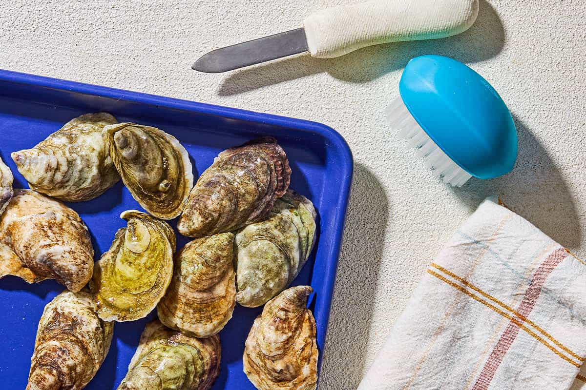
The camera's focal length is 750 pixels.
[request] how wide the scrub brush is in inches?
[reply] 2.4 inches
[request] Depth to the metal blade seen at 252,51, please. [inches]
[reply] 18.3 inches
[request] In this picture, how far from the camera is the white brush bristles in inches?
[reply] 18.7 inches
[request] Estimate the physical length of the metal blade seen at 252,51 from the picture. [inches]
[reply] 2.9 inches
